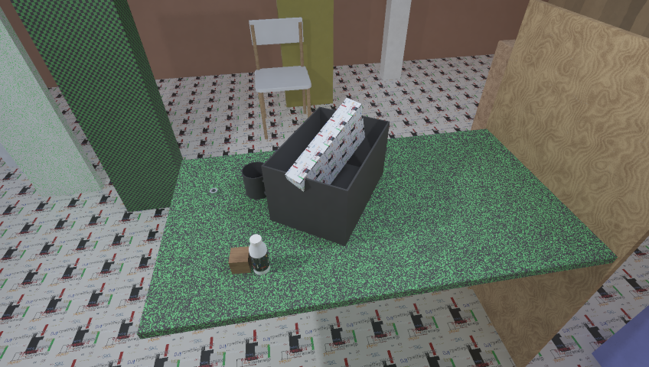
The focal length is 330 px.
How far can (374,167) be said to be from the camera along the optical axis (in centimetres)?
108.1

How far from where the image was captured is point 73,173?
226.7 cm

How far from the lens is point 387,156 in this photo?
4.383 ft

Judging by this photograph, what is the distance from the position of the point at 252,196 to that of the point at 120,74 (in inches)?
42.95

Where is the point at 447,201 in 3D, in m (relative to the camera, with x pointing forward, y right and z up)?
(1.136, 0.416, -0.061)

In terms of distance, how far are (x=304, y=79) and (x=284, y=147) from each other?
1829 millimetres

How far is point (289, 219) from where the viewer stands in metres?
1.03

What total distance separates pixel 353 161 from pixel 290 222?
0.38m

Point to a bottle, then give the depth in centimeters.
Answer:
(259,255), 86.8 centimeters

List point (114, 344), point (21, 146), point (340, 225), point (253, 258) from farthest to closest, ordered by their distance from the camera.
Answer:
point (21, 146) → point (114, 344) → point (340, 225) → point (253, 258)

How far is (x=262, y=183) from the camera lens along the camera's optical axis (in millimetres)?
1116

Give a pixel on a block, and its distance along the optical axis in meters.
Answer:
(239, 260), 0.897 meters

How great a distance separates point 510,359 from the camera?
1.50 m

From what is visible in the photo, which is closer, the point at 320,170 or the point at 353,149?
the point at 320,170

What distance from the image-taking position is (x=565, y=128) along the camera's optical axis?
108.1cm

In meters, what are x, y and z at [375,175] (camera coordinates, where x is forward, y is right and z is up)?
(1.131, 0.172, 0.027)

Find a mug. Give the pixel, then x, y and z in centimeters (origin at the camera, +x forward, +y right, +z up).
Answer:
[253,184], at (110.9, -23.4, -0.4)

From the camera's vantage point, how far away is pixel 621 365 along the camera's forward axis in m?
1.37

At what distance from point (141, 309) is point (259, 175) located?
1085 mm

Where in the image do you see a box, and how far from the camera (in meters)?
(330, 147), 0.930 meters
